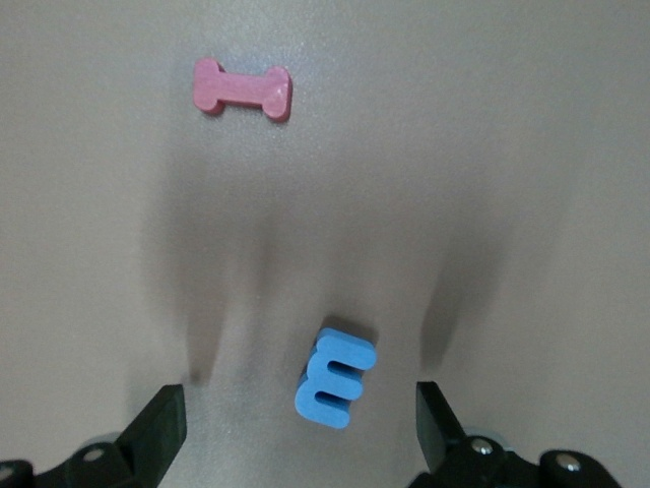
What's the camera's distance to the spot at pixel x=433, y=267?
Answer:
15.3 centimeters
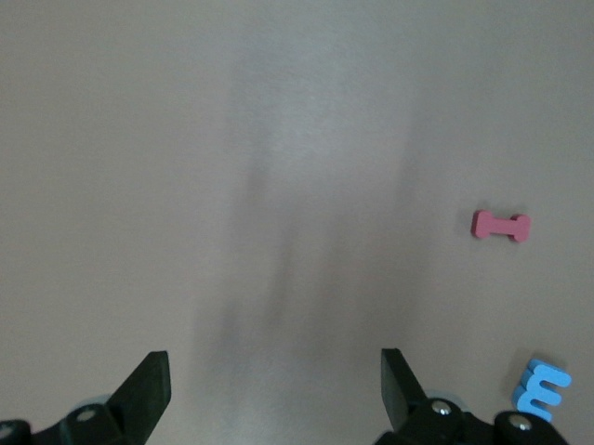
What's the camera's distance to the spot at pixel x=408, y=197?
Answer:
22.7 centimeters
